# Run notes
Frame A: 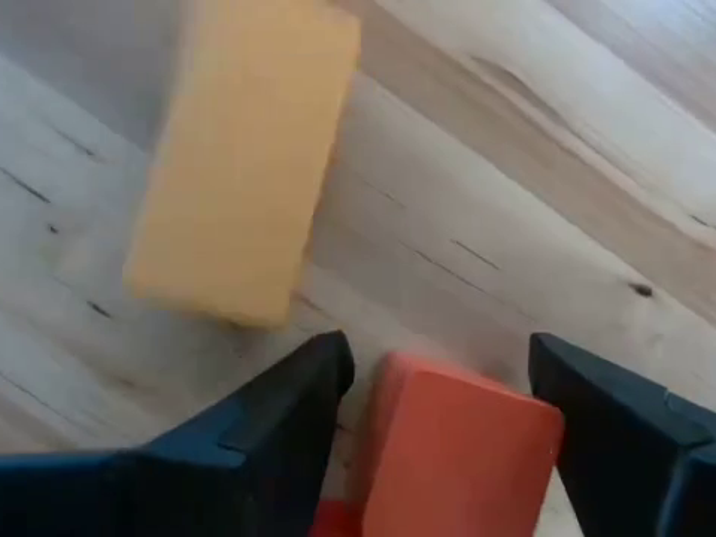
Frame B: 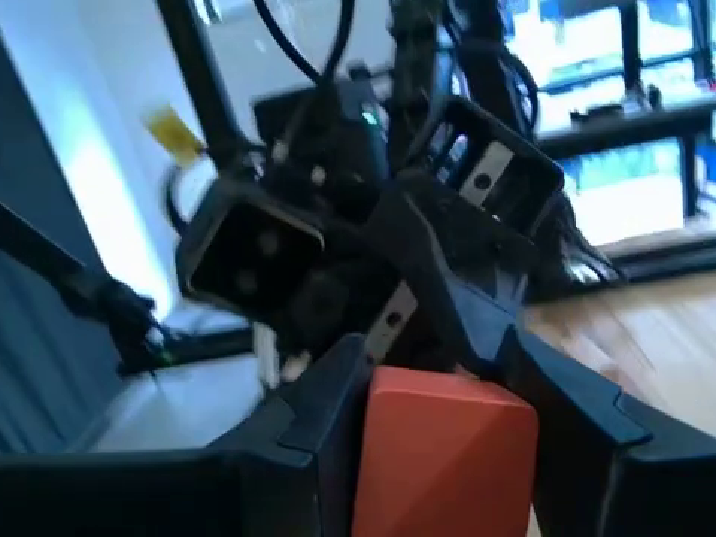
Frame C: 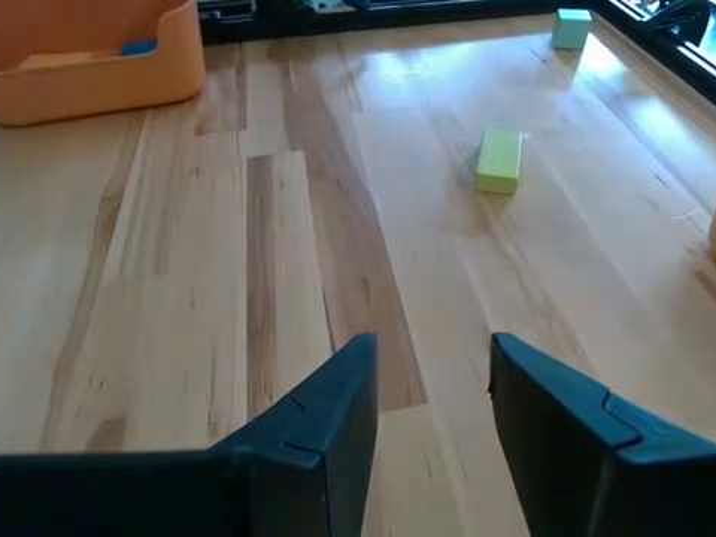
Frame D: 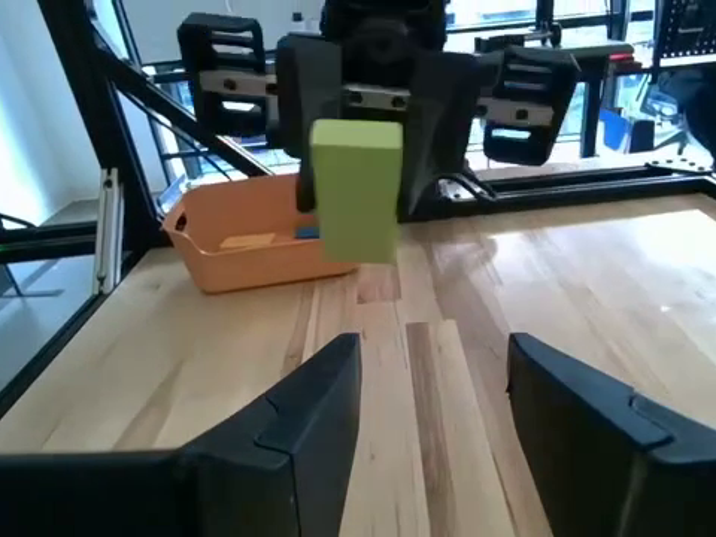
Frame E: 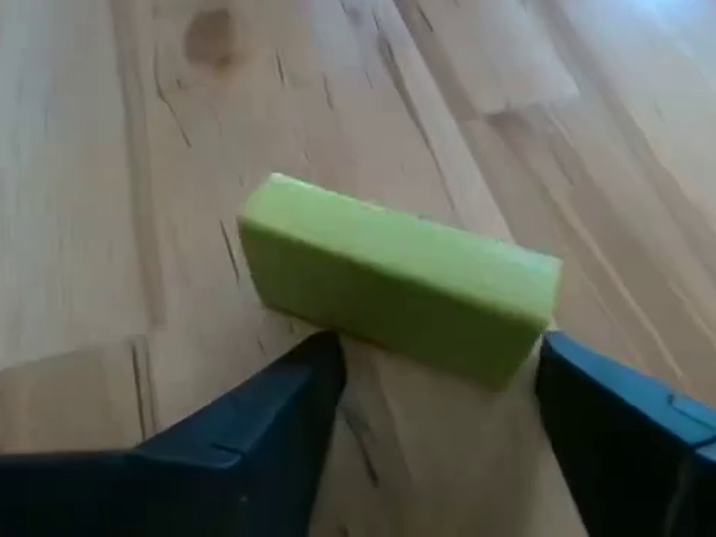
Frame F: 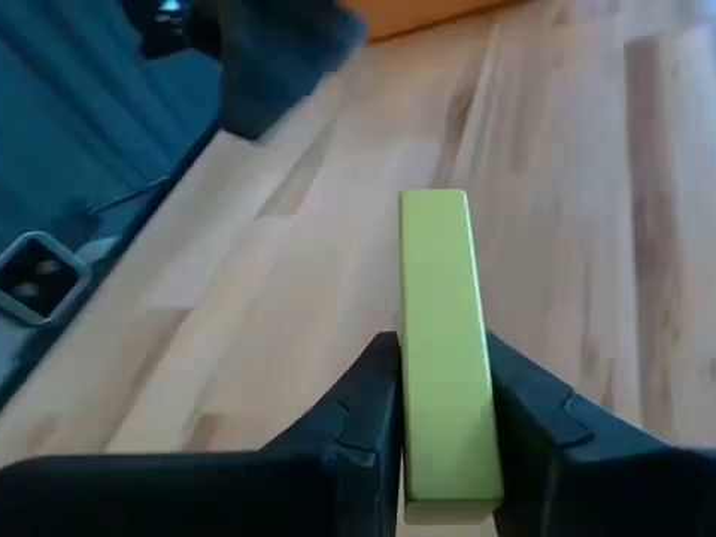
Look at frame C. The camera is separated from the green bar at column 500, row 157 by 34.4cm.
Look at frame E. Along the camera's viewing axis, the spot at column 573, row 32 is 13.7cm out.
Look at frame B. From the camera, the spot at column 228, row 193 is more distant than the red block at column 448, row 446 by 9.9cm.
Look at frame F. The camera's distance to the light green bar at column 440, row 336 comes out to 8.2cm.
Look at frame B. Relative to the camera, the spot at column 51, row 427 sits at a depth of 212.6cm.
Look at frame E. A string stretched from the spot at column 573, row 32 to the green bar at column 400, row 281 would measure 10.9cm.
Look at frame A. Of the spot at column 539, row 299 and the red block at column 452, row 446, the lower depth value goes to the red block at column 452, row 446.
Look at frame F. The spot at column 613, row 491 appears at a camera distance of 4.4cm.
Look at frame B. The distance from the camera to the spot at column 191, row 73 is 55.2cm.
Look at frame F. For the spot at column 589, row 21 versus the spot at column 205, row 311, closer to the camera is the spot at column 205, row 311.
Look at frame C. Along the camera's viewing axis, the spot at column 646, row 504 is 4.9cm out.
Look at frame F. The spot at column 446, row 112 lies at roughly 30.5cm from the camera.
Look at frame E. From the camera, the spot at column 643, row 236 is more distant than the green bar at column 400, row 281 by 3.0cm.
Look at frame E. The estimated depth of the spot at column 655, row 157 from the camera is 11.7cm.
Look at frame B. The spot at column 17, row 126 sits 219.5cm from the camera.
